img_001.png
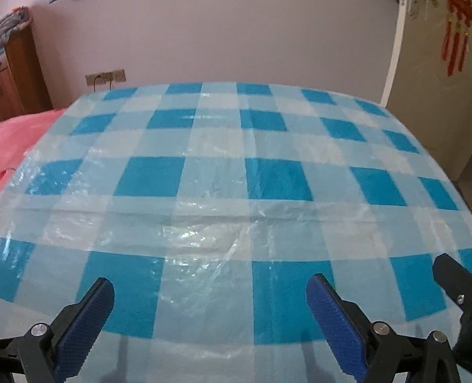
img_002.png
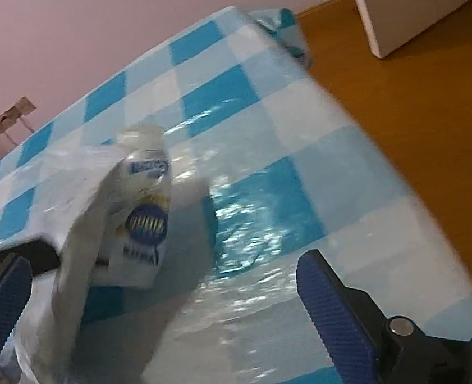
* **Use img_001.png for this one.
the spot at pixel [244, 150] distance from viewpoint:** 238 millimetres
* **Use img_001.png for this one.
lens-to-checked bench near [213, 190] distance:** 193 millimetres
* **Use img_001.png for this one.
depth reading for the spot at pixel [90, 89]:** 1413 millimetres
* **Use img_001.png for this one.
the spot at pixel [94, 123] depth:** 275 millimetres
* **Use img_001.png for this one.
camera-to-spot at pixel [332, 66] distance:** 1150 millimetres
